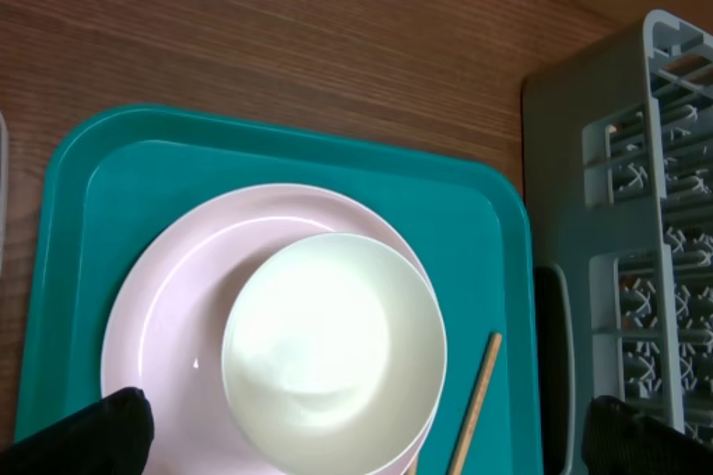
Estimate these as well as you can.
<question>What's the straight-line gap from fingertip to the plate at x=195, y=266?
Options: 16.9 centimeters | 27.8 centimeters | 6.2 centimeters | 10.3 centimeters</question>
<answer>16.9 centimeters</answer>
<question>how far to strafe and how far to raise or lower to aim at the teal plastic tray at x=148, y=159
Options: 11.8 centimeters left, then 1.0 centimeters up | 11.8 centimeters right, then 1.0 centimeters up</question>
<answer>11.8 centimeters left, then 1.0 centimeters up</answer>
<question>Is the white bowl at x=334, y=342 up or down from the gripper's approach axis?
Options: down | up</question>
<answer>down</answer>
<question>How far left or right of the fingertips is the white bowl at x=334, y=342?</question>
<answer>2.0 centimeters left</answer>
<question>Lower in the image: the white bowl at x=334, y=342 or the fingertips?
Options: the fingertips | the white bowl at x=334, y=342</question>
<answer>the fingertips</answer>
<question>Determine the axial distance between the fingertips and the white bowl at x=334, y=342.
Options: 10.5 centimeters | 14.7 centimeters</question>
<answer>14.7 centimeters</answer>
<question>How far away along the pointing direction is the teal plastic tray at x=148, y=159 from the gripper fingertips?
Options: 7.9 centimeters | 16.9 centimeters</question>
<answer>16.9 centimeters</answer>
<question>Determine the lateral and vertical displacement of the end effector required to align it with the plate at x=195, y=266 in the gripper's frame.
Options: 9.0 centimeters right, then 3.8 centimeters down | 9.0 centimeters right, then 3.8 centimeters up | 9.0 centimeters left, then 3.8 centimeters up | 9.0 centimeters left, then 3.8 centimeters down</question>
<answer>9.0 centimeters left, then 3.8 centimeters down</answer>
